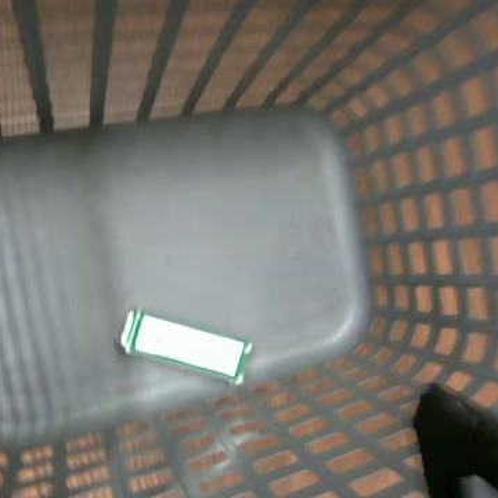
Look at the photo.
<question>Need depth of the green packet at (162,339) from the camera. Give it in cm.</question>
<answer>36.0 cm</answer>
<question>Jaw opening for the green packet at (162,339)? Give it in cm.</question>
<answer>3.2 cm</answer>
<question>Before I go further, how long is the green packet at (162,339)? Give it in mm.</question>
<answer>104 mm</answer>
